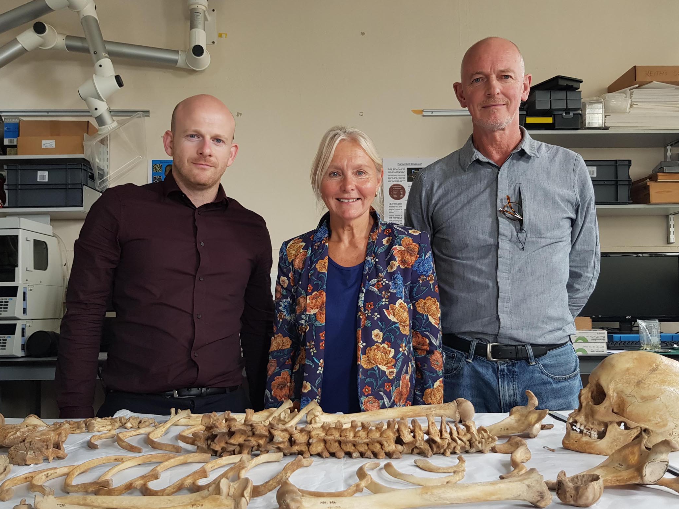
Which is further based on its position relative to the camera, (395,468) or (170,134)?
(170,134)

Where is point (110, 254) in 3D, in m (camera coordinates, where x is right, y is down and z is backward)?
(-0.79, 0.00, -2.03)

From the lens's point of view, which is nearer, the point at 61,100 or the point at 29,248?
the point at 29,248

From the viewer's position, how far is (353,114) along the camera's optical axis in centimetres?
403

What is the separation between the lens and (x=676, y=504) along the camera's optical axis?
849 millimetres

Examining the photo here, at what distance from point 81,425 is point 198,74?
126 inches

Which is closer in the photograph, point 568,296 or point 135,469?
point 135,469

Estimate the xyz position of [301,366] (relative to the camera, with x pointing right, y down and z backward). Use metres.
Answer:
(-0.11, 0.33, -1.75)

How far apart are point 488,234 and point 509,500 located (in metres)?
1.20

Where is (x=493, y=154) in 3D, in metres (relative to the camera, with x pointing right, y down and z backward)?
(0.53, -0.34, -2.05)

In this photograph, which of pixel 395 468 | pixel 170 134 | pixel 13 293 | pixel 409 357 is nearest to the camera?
pixel 395 468

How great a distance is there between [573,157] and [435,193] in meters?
0.48

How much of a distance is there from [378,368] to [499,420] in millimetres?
410

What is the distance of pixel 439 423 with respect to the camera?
4.45ft

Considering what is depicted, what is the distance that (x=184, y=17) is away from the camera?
405cm

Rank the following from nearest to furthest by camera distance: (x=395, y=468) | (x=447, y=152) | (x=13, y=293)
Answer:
1. (x=395, y=468)
2. (x=13, y=293)
3. (x=447, y=152)

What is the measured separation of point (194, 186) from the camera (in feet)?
6.83

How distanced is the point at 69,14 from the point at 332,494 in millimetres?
4139

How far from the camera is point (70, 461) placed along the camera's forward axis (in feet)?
3.55

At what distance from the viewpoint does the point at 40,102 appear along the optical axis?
13.2 feet

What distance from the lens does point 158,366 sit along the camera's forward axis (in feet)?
6.26

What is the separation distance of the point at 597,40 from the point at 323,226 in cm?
311

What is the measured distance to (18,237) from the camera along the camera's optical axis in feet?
10.7
